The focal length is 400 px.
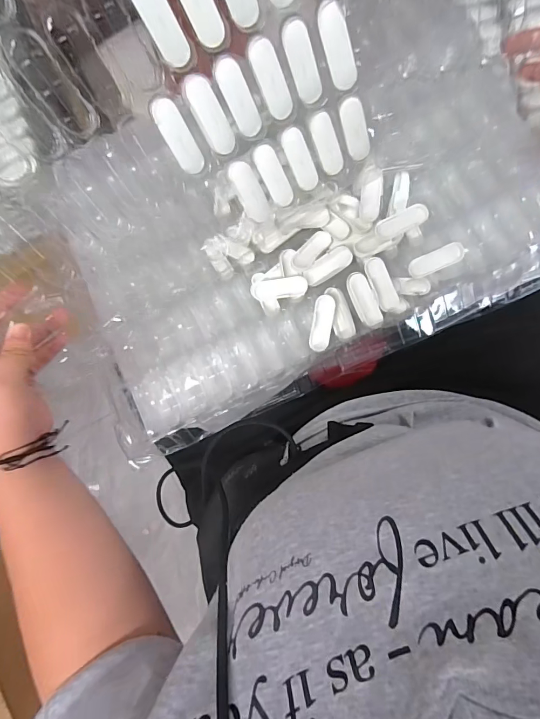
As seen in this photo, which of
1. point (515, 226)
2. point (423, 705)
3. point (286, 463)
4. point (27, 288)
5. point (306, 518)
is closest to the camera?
point (423, 705)

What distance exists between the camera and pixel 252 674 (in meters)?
0.203

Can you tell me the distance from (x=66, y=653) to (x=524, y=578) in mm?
339

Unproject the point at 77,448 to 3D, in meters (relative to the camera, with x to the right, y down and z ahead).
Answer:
(-0.559, 0.258, 1.184)

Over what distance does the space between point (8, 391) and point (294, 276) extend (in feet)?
1.033

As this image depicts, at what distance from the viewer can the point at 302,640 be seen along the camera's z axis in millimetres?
206

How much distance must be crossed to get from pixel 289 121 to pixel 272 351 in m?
0.252

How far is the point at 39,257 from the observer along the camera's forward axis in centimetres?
35.0

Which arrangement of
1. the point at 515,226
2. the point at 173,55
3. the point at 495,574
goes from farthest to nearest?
the point at 515,226, the point at 173,55, the point at 495,574

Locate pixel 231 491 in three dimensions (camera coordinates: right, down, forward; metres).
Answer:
(-0.042, 0.146, 0.449)

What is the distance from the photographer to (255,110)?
351 millimetres

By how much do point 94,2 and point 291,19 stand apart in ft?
0.490

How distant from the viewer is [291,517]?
0.870 feet

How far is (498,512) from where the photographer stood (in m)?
0.220

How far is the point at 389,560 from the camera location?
22.2 cm

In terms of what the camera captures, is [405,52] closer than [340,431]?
No

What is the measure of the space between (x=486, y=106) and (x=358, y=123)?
0.707 feet

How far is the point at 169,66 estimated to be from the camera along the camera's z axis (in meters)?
0.311

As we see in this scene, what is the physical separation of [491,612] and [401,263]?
0.395 metres

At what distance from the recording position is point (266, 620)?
22.1 centimetres

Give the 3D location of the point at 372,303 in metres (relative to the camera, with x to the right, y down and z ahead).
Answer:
(0.121, -0.066, 0.463)

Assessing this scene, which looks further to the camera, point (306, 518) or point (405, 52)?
point (405, 52)
